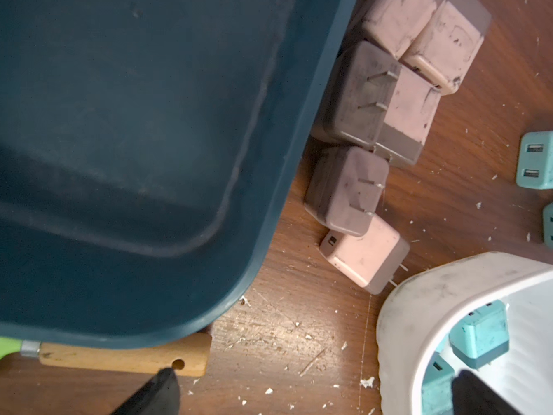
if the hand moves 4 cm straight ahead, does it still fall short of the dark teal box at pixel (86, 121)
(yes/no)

yes

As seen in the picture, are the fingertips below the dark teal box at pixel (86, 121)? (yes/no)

yes

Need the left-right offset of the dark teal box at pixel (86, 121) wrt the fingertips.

left 0.110 m

